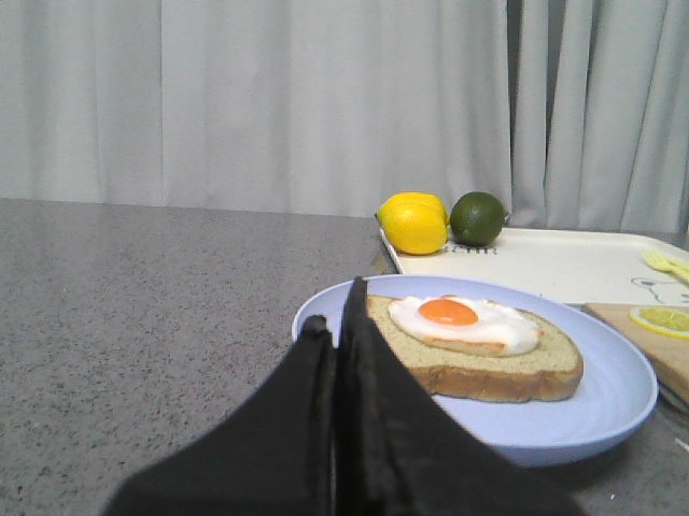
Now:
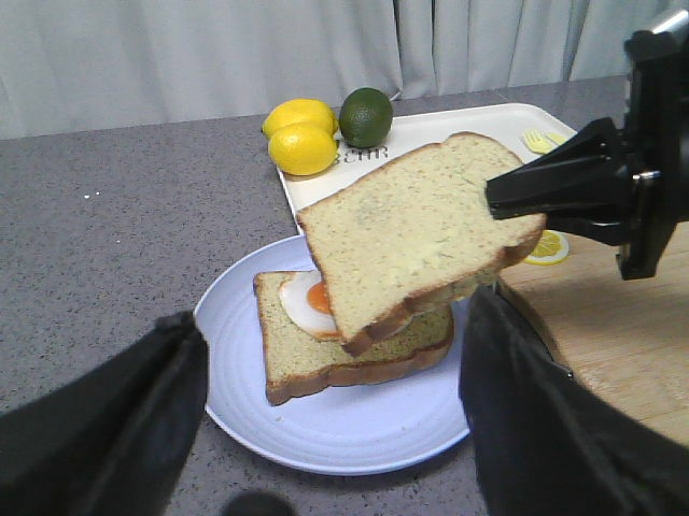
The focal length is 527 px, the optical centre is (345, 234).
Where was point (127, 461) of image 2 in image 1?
on the gripper
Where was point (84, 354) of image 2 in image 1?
[187, 336]
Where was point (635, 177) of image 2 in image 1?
out of view
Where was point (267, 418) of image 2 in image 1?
hidden
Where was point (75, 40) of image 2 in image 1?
[232, 130]
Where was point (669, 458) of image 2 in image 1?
on the gripper
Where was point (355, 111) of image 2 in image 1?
[468, 207]
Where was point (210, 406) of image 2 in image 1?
hidden
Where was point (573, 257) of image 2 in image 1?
out of view
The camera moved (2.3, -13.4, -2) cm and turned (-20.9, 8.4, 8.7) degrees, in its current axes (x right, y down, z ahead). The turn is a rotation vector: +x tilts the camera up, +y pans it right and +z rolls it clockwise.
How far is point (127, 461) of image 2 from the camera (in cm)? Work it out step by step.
Same point in image 1: it moves with the camera, so can't triangulate
Estimated depth ≈ 7.9 cm
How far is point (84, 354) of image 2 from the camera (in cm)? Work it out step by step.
Same point in image 1: (187, 336)
Lens distortion: small
Corrected for the turn = (187, 336) rotated by (20.9, -8.4, -8.7) degrees = (104, 172)
Disparity in y = 172 − 354 = -182 px
Pixels from centre = 172 − 234 = -62 px
Depth = (focal length × move down − pixels from centre × move ahead) ÷ disparity = (527 × (-13.4) − (-62) × (-2)) ÷ (-182) = (-7061.8 − 124) ÷ (-182) = -7185.8 ÷ (-182) = 39.5 cm
